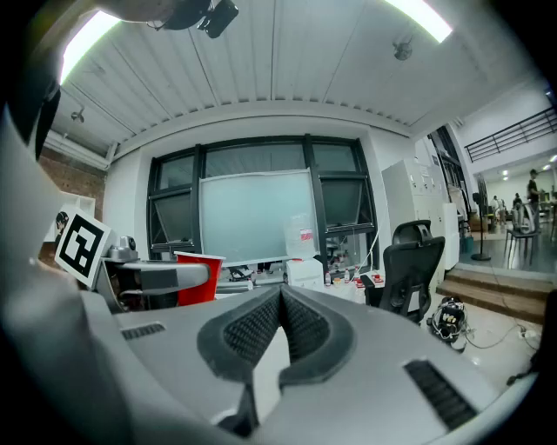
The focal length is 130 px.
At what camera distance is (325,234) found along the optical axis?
5.637ft

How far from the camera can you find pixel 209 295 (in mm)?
146

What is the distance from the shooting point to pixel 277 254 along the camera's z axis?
1757mm

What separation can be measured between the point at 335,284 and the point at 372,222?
1102 mm

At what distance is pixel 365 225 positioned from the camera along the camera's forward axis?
5.805 ft

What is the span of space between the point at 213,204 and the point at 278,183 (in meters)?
0.96

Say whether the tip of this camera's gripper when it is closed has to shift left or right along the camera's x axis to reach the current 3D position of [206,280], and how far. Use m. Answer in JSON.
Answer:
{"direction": "left", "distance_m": 0.081}

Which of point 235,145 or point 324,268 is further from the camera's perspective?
point 235,145

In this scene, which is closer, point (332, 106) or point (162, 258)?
point (332, 106)

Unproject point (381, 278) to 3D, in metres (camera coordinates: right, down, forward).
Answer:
(1.209, 0.682, 1.267)

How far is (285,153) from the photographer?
1.92 meters

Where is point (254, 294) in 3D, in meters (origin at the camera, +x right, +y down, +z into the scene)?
(-0.020, 0.056, 0.093)

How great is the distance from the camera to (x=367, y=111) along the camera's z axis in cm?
151.1

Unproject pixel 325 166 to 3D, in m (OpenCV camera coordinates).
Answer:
(0.726, -0.884, 1.941)

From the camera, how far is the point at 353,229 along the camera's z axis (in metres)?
1.76

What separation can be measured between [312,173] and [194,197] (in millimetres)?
1705

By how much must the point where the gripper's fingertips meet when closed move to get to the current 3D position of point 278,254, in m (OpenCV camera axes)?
(-0.026, 0.393, 1.651)

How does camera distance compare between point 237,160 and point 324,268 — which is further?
point 237,160

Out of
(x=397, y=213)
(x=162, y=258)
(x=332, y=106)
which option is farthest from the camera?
(x=162, y=258)

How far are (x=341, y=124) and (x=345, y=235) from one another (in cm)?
164.5

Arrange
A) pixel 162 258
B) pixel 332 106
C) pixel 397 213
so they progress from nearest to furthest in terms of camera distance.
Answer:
pixel 397 213, pixel 332 106, pixel 162 258

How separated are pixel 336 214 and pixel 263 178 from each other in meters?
1.22

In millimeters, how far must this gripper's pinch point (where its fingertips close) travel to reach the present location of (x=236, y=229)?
1738

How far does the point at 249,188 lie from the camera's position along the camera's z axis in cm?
178.3

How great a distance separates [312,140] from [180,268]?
233.1 cm

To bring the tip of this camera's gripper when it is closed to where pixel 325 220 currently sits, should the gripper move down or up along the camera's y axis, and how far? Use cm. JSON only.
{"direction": "up", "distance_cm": 7.3}

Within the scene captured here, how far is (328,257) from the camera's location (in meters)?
2.10
